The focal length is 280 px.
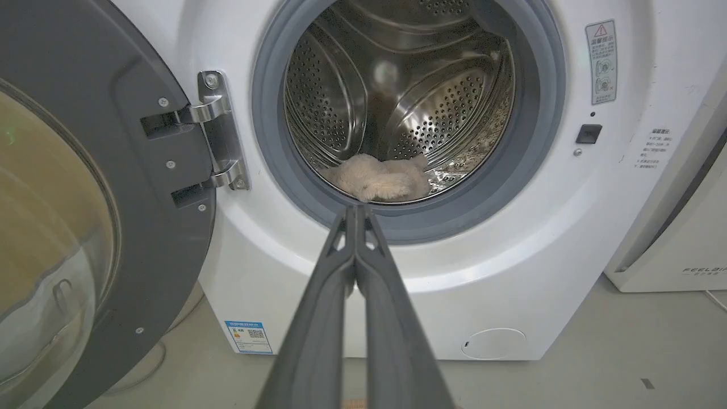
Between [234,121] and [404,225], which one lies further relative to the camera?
[404,225]

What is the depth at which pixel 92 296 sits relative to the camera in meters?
0.192

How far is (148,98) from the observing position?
0.232 m

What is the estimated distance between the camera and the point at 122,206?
0.805 ft

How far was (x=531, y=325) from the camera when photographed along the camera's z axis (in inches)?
18.43

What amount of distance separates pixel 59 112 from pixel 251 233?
23.3 centimetres

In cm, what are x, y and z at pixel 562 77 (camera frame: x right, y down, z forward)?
(20.4, -12.1, 27.4)

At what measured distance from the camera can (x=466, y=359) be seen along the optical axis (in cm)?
56.2

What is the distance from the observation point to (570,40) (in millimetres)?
259

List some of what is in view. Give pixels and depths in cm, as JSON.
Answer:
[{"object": "plush toy", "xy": [377, 180], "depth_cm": 44.3}]

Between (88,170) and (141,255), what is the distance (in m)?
0.096

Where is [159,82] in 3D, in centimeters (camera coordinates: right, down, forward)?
(-17.0, -9.8, 23.4)

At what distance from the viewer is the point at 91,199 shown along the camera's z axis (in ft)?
0.729

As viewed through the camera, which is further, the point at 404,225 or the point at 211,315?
the point at 211,315

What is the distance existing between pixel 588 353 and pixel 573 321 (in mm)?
75

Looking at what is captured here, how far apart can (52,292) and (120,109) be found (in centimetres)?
14.2

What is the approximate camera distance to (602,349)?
57.3cm

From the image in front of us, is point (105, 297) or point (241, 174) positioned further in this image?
point (241, 174)
